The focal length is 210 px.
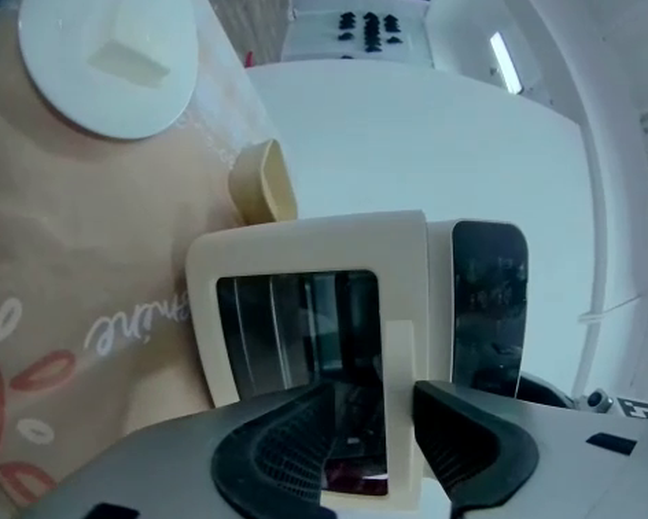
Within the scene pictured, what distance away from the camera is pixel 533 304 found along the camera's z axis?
1.743 feet

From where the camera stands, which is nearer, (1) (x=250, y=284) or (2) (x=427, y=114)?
(1) (x=250, y=284)

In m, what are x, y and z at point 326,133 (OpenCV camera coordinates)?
(-0.007, -0.392, 0.611)

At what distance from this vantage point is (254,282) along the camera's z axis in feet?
0.374

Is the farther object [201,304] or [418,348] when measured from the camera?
[201,304]

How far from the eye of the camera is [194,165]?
0.184 meters

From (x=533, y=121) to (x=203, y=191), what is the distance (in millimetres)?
1163

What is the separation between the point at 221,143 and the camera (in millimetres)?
229

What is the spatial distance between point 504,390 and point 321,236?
193 mm

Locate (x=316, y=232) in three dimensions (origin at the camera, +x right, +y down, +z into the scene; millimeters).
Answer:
(-4, -12, 97)

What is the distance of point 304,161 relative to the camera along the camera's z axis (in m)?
0.618

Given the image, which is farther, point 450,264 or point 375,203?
point 375,203

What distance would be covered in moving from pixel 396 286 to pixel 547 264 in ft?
3.071

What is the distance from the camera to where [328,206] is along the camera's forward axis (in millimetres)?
614

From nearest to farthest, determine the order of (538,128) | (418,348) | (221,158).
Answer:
(418,348) < (221,158) < (538,128)

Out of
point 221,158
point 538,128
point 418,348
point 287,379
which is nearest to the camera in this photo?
point 418,348

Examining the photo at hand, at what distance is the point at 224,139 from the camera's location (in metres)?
0.233

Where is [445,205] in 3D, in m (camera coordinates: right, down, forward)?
(0.376, -0.182, 0.577)

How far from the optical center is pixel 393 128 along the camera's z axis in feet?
1.937

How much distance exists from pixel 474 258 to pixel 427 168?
0.594 m

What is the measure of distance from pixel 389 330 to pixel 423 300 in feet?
0.070

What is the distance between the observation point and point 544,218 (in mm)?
524

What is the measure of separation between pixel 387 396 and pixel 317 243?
81 mm
